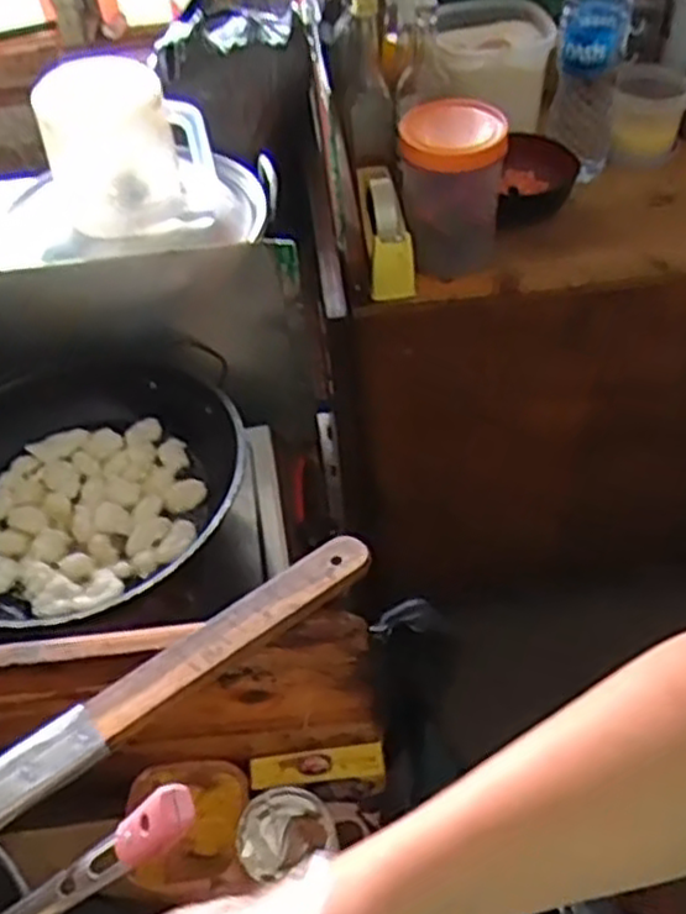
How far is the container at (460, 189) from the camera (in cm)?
104.5
